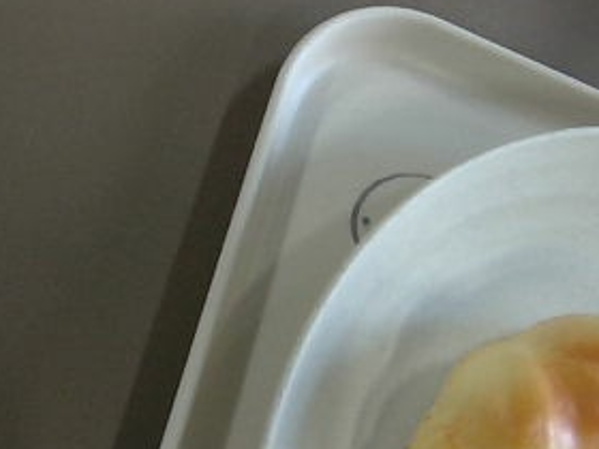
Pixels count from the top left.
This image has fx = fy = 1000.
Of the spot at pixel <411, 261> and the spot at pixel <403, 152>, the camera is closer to the spot at pixel <411, 261>.
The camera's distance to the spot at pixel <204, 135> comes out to 23 cm.
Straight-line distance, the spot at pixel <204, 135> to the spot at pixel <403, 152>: 5 cm.
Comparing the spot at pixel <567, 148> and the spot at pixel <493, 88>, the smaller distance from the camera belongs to the spot at pixel <567, 148>.
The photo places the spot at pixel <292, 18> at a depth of 25 cm.
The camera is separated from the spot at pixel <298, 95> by 24 cm.
